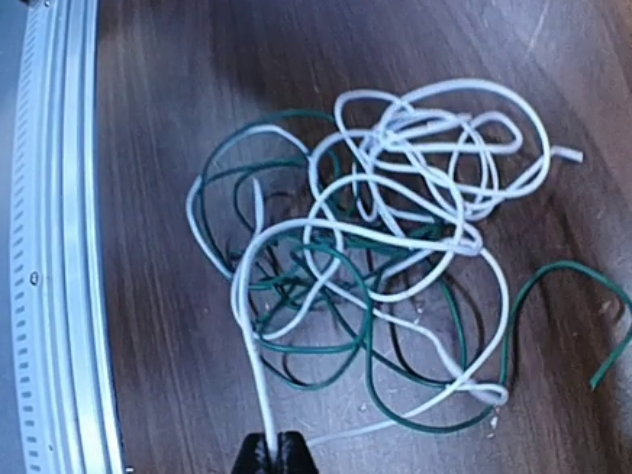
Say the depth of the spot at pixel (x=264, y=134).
0.224 m
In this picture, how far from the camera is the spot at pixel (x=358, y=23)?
0.204 m
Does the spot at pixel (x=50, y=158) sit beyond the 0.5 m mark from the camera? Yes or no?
No
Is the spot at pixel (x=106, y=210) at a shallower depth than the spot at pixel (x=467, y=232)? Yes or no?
No
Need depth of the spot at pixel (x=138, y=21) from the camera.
0.297 m
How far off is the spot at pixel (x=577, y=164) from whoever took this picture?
0.151 m
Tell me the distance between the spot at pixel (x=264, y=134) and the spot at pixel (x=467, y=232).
0.106 m
